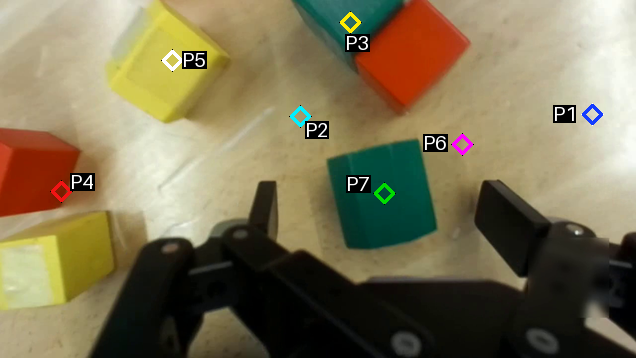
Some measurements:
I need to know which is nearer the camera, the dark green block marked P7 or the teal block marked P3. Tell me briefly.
The nearer one is the teal block.

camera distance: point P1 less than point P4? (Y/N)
Y

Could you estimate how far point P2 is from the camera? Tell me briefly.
Estimated at 191 mm.

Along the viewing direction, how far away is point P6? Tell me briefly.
174 mm.

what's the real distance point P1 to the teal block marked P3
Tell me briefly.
Somewhere around 119 mm.

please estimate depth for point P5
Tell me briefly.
It's roughly 162 mm from the lens.

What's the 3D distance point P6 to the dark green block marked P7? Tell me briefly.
That's roughly 52 mm.

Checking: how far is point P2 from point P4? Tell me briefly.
About 151 mm apart.

